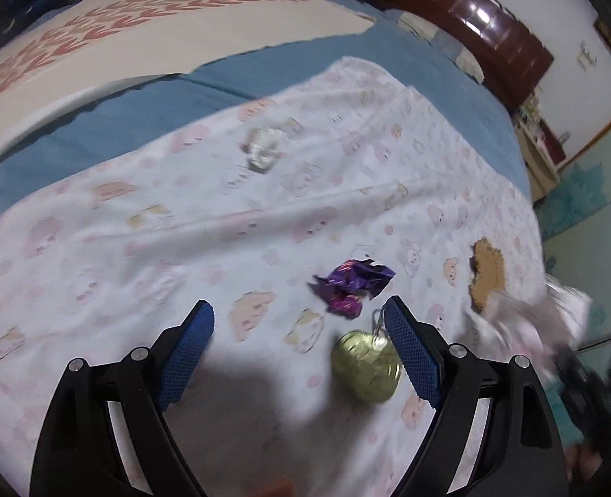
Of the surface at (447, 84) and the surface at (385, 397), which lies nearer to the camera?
the surface at (385, 397)
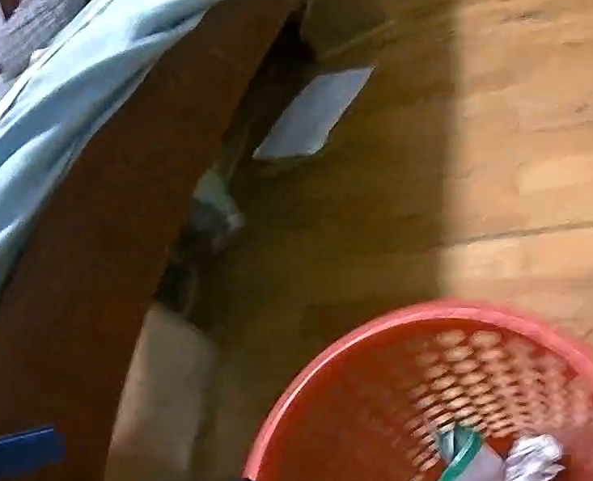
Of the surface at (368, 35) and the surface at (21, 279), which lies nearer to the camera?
the surface at (21, 279)
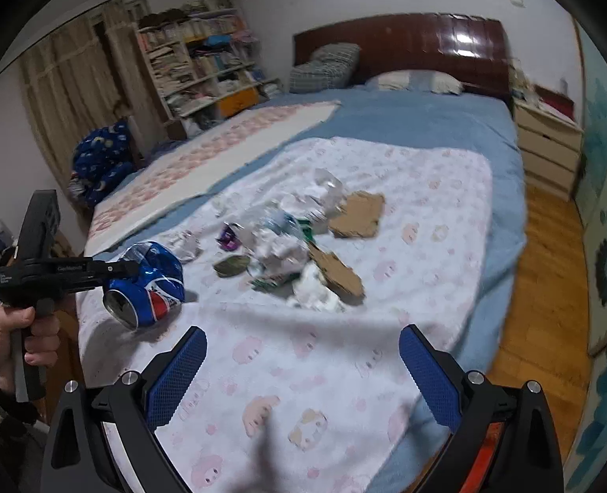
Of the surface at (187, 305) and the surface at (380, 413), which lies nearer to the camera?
the surface at (380, 413)
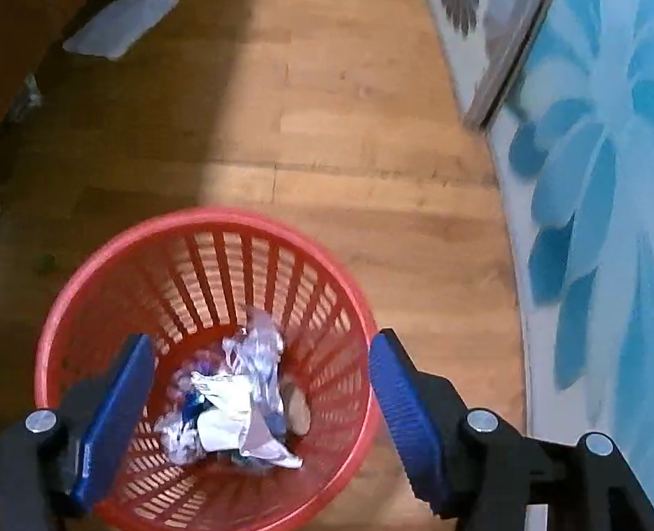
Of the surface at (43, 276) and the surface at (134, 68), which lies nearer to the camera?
the surface at (43, 276)
